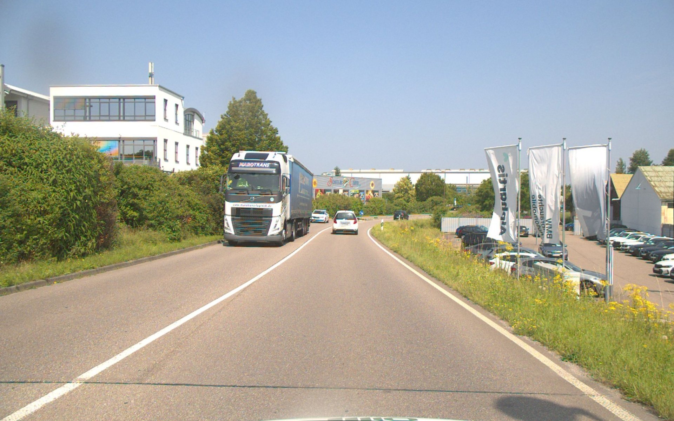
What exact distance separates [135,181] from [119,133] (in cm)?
4142

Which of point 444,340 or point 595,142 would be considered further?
point 595,142

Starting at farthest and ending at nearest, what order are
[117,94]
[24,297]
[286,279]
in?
[117,94] → [286,279] → [24,297]

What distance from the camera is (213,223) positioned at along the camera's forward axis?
1106 inches

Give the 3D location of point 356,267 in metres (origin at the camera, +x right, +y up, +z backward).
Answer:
(0.39, -1.58, -15.51)

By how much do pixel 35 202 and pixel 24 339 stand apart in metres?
6.96

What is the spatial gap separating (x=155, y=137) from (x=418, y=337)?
5751 centimetres

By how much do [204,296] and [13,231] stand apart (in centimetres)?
532

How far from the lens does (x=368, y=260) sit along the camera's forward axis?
18.1m

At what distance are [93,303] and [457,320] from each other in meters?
6.03

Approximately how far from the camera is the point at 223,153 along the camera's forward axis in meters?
47.7

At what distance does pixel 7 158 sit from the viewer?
13.5 meters

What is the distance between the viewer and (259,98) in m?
48.2

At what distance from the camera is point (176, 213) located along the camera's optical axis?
22.3 metres

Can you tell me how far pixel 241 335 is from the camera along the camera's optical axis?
6923 mm

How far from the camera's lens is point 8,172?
13341mm

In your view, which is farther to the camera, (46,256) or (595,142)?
(595,142)

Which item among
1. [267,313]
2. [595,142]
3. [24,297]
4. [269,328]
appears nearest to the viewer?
[269,328]

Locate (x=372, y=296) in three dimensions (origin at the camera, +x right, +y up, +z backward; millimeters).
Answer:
(542, -1537, -10257)

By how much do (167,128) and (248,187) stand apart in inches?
1615

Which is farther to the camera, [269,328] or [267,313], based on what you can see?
[267,313]

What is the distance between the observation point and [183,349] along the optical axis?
244 inches

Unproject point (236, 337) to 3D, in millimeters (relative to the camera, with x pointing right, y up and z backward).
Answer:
(-1272, -1500, -6825)
